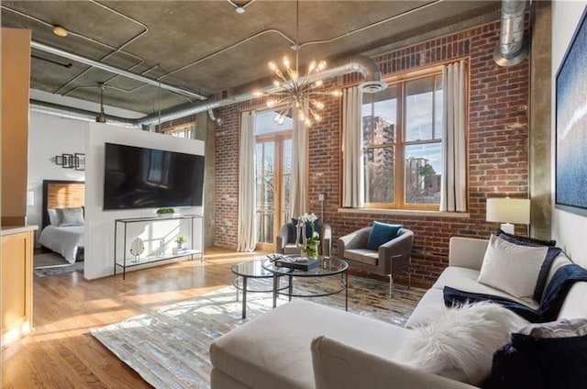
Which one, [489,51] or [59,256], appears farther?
[59,256]

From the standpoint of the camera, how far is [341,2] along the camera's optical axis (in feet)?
10.9

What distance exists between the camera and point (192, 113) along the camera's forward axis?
21.4 feet

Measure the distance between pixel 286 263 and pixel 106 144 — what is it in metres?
3.27

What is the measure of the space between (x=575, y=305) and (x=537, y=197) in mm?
2245

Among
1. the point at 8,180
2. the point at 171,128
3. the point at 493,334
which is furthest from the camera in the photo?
the point at 171,128

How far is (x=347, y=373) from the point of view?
1.02m

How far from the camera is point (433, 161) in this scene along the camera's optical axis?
4.21m

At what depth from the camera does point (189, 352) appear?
241 cm

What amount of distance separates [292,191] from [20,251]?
3721 millimetres

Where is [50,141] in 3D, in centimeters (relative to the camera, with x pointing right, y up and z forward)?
(-517, 112, 654)

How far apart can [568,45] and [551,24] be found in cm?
102

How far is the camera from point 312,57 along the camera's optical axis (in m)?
4.72

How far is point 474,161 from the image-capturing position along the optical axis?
3.82 meters

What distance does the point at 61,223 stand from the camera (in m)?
6.07

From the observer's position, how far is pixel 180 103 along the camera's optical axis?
23.6ft

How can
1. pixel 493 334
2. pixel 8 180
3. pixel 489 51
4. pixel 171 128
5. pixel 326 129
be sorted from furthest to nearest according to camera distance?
pixel 171 128, pixel 326 129, pixel 489 51, pixel 8 180, pixel 493 334

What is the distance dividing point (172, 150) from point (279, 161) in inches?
78.9

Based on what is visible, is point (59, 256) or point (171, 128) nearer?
point (59, 256)

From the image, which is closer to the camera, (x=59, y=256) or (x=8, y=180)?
(x=8, y=180)

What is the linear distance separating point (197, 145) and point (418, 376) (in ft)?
18.8

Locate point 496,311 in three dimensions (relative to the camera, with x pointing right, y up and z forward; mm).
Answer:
(772, -444, 1167)

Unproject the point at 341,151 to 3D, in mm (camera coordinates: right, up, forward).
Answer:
(775, 686, 4941)
